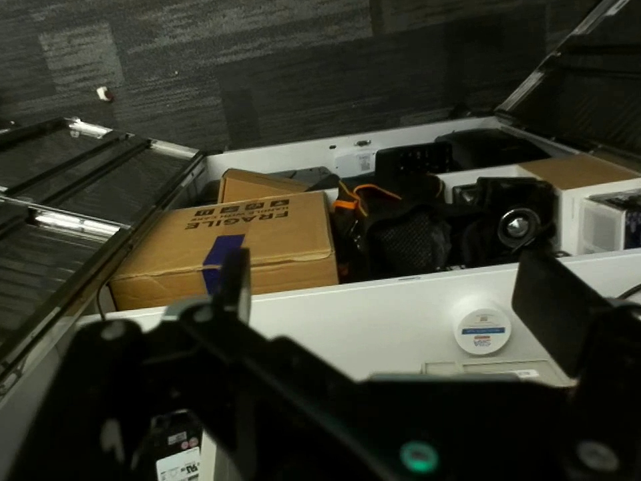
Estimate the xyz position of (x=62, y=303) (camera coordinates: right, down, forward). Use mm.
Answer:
(-317, 78, 586)

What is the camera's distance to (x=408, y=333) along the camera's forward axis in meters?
0.60

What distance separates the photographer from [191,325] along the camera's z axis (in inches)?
4.29

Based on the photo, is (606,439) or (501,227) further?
(501,227)

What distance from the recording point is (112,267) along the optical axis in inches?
27.49

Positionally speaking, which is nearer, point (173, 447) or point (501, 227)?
point (173, 447)

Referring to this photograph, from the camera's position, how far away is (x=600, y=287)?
58.1 centimetres

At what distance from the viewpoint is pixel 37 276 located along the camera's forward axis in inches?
25.02

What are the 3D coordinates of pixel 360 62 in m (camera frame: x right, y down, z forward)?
(0.128, -0.573, 1.588)

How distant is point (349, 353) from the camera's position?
60.7 centimetres

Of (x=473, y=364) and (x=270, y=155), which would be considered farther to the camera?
(x=270, y=155)

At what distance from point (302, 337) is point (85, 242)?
0.39m

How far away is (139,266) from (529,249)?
0.60m

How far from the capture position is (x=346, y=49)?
5.174 feet

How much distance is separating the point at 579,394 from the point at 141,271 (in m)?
0.68

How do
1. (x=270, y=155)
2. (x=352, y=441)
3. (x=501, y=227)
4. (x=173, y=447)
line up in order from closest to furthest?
(x=352, y=441) → (x=173, y=447) → (x=501, y=227) → (x=270, y=155)

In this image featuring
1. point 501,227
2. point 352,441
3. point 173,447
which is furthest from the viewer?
point 501,227

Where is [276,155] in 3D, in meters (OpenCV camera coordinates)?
(-0.114, -0.219, 1.265)

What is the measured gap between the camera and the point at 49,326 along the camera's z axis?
1.821 ft

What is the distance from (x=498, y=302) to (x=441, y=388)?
1.721 feet

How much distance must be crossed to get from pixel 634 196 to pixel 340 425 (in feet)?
2.69

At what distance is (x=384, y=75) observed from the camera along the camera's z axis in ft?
5.25
